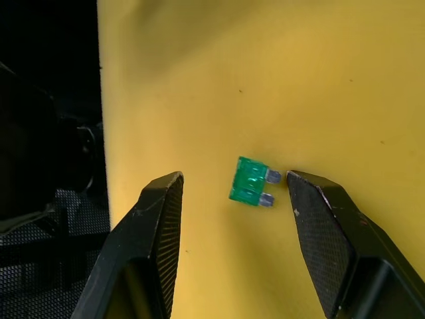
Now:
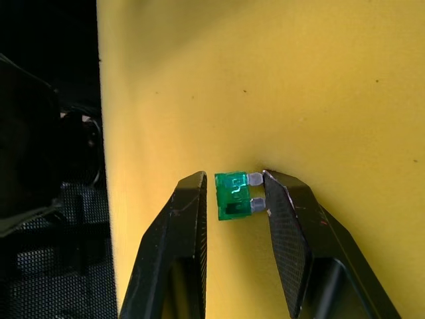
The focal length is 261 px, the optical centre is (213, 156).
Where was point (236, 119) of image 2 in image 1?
[234, 115]
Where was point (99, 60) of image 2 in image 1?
[100, 67]
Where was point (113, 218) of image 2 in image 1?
[112, 215]
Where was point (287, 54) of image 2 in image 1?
[277, 58]
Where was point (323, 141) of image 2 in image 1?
[309, 129]
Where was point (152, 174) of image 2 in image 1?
[153, 170]
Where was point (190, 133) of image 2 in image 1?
[190, 129]
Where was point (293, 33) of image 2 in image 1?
[282, 41]
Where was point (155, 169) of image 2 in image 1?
[156, 164]
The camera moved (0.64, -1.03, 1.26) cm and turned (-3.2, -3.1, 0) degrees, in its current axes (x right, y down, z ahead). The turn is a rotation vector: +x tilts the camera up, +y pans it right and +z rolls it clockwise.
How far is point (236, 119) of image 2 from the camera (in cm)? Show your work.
Same point in image 1: (234, 115)
Lens distortion: small
Corrected for the turn = (234, 115) rotated by (3.2, 3.1, 0) degrees = (249, 100)
Parallax in y = 100 - 119 = -19 px
Pixels from centre = 100 - 156 = -56 px
Depth = (focal length * move down - pixels from centre * move ahead) / parallax = (261 * (-1.03) - (-56) * 1.26) / (-19) = (-268.83 - (-70.56)) / (-19) = -198.27 / (-19) = 10.4 cm
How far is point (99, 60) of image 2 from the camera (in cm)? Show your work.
Same point in image 1: (100, 67)
Lens distortion: small
Corrected for the turn = (100, 67) rotated by (3.2, 3.1, 0) degrees = (114, 53)
Parallax in x = 114 - 99 = 15 px
Pixels from centre = 114 - 213 = -99 px
Depth = (focal length * move right - pixels from centre * move ahead) / parallax = (261 * 0.64 - (-99) * 1.26) / 15 = (167.04 - (-124.74)) / 15 = 291.78 / 15 = 19.5 cm
